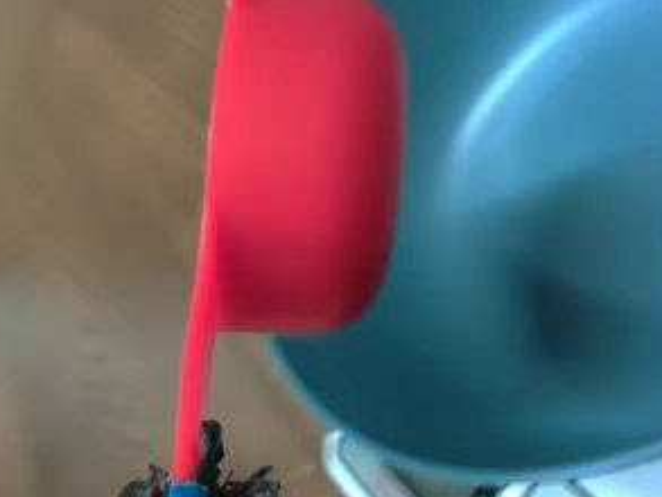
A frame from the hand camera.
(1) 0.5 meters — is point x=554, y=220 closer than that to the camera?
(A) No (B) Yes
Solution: B
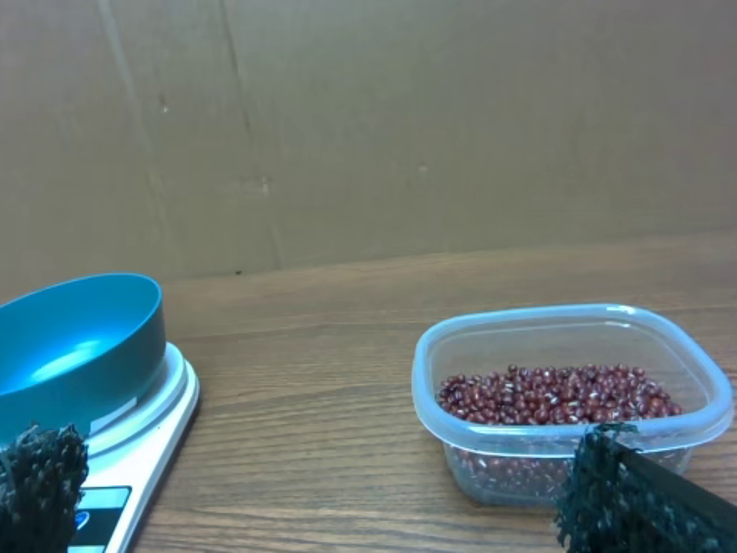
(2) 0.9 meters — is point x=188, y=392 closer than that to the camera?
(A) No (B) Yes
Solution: B
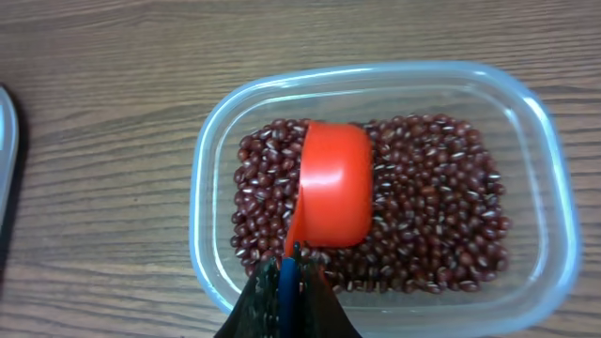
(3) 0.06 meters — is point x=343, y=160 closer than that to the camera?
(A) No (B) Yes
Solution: A
